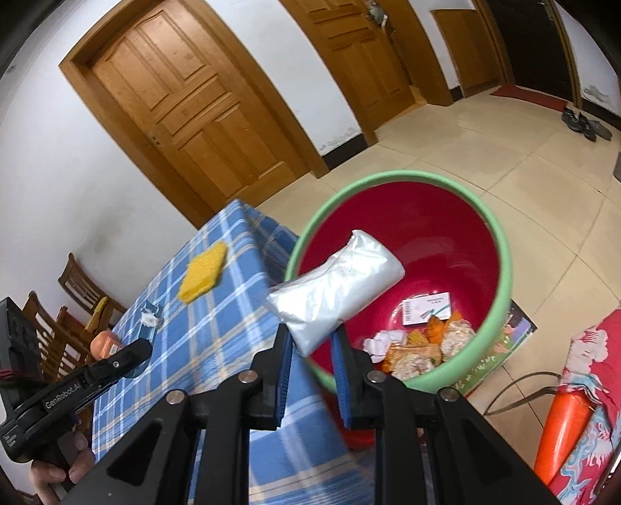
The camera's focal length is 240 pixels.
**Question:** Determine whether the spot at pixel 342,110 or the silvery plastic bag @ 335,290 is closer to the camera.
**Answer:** silvery plastic bag @ 335,290

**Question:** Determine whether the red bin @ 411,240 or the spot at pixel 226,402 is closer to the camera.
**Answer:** spot at pixel 226,402

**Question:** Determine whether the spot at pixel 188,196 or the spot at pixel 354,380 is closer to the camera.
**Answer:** spot at pixel 354,380

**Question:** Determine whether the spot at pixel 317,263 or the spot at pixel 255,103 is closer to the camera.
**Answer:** spot at pixel 317,263

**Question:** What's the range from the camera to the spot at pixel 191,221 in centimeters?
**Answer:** 152.6

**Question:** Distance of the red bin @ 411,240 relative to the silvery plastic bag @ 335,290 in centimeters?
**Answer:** 26.8

